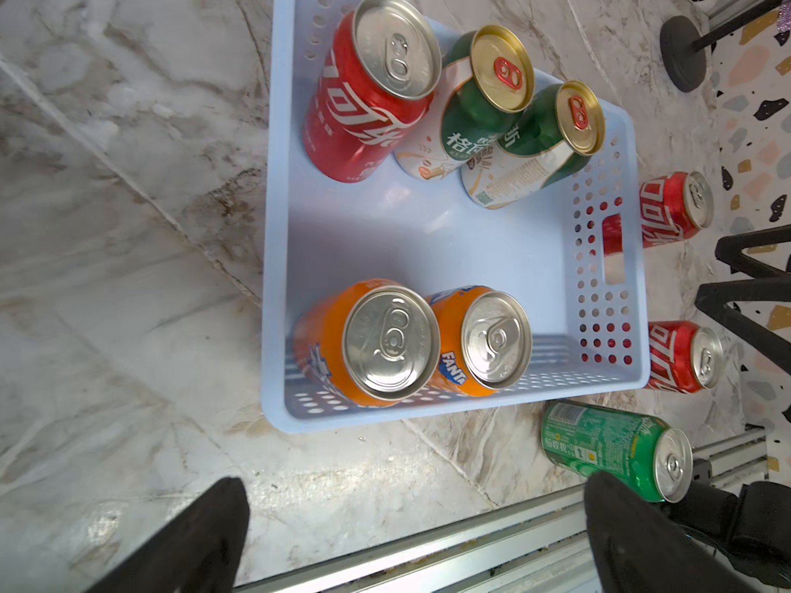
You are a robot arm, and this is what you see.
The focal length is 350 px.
Question: by how far is the red can at (380, 74) above or below the gripper axis in the wrist cam image
Answer: 102 millimetres up

Question: tcp to the dark green-and-white aluminium can at (626, 444) along the approach axis, how far
Answer: 143 millimetres

Question: Should the end effector go left or right so it's aligned with the red can at (380, 74)?
Answer: Left

